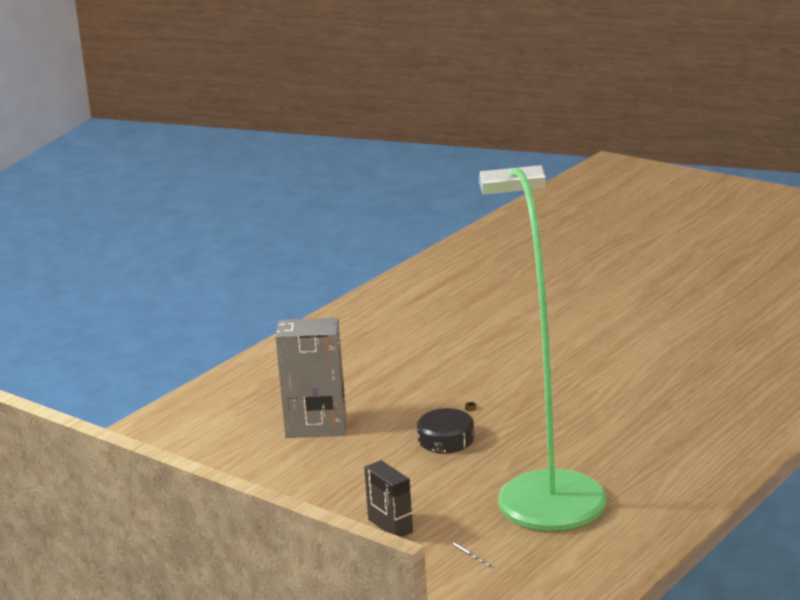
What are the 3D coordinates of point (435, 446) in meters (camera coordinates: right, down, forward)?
(0.052, 0.216, 2.543)

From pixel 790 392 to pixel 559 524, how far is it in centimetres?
53.6

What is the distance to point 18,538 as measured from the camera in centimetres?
217.0

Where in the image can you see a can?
[445, 430]

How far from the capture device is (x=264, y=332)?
4537mm

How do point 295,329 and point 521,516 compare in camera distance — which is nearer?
point 521,516

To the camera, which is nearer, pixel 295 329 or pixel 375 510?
pixel 375 510

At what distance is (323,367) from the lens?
2.57m

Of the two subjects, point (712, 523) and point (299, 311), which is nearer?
point (712, 523)

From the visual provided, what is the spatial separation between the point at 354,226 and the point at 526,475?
9.189ft

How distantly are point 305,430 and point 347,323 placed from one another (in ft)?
1.33

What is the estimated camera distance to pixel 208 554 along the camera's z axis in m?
1.93

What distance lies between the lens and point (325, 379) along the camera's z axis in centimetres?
257.7

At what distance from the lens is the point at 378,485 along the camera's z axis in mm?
2337

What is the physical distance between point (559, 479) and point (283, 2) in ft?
12.04

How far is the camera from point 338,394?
258.7cm

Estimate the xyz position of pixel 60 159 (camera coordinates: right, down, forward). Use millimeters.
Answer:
(-1164, -482, 5908)

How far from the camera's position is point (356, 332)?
9.677 ft
